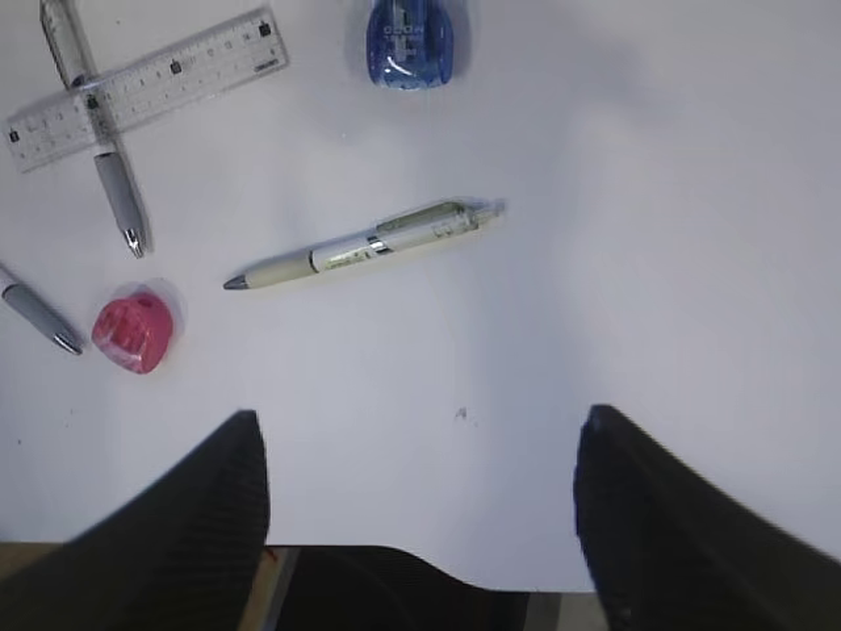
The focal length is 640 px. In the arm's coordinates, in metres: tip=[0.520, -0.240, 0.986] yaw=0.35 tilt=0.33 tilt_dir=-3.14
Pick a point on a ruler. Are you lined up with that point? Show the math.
Ruler: pixel (238, 51)
Spot straight below the gripper: (534, 223)
Error right in the image ≈ -0.149 m
Error up in the image ≈ 0.073 m
Image right, in the arm's axes = (cos(yaw), sin(yaw)) = (cos(0.35), sin(0.35)) = (0.939, 0.343)
Image up, in the arm's axes = (-sin(yaw), cos(yaw)) = (-0.343, 0.939)
Move = error right × image right + error up × image up = -0.149 × (0.939, 0.343) + 0.073 × (-0.343, 0.939) = (-0.165, 0.017) m
Target = tip + move = (0.520, -0.240) + (-0.165, 0.017) = (0.355, -0.223) m
Distance to move = √((-0.165)² + 0.017²) = 0.166 m
Lined up (within 0.02 m)? 0.166 ≥ 0.02, so no
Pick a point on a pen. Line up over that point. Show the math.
Pen: pixel (444, 220)
Spot straight below the gripper: (534, 223)
Error right in the image ≈ -0.040 m
Error up in the image ≈ 0.001 m
Image right, in the arm's axes = (cos(yaw), sin(yaw)) = (cos(0.35), sin(0.35)) = (0.939, 0.343)
Image up, in the arm's axes = (-sin(yaw), cos(yaw)) = (-0.343, 0.939)
Move = error right × image right + error up × image up = -0.040 × (0.939, 0.343) + 0.001 × (-0.343, 0.939) = (-0.038, -0.013) m
Target = tip + move = (0.520, -0.240) + (-0.038, -0.013) = (0.482, -0.253) m
Distance to move = √((-0.038)² + (-0.013)²) = 0.040 m
Lined up before the move (within 0.02 m)? 0.040 ≥ 0.02, so no
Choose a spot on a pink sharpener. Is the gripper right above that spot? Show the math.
Pink sharpener: pixel (133, 329)
Spot straight below the gripper: (534, 223)
Error right in the image ≈ -0.206 m
Error up in the image ≈ -0.066 m
Image right, in the arm's axes = (cos(yaw), sin(yaw)) = (cos(0.35), sin(0.35)) = (0.939, 0.343)
Image up, in the arm's axes = (-sin(yaw), cos(yaw)) = (-0.343, 0.939)
Move = error right × image right + error up × image up = -0.206 × (0.939, 0.343) + (-0.066) × (-0.343, 0.939) = (-0.171, -0.133) m
Target = tip + move = (0.520, -0.240) + (-0.171, -0.133) = (0.349, -0.373) m
Distance to move = √((-0.171)² + (-0.133)²) = 0.217 m
Lined up (within 0.02 m)? 0.217 ≥ 0.02, so no
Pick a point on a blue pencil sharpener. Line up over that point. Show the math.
Blue pencil sharpener: pixel (410, 32)
Spot straight below the gripper: (534, 223)
Error right in the image ≈ -0.056 m
Error up in the image ≈ 0.080 m
Image right, in the arm's axes = (cos(yaw), sin(yaw)) = (cos(0.35), sin(0.35)) = (0.939, 0.343)
Image up, in the arm's axes = (-sin(yaw), cos(yaw)) = (-0.343, 0.939)
Move = error right × image right + error up × image up = -0.056 × (0.939, 0.343) + 0.080 × (-0.343, 0.939) = (-0.080, 0.056) m
Target = tip + move = (0.520, -0.240) + (-0.080, 0.056) = (0.440, -0.184) m
Distance to move = √((-0.080)² + 0.056²) = 0.098 m
Lined up before the move (within 0.02 m)? 0.098 ≥ 0.02, so no
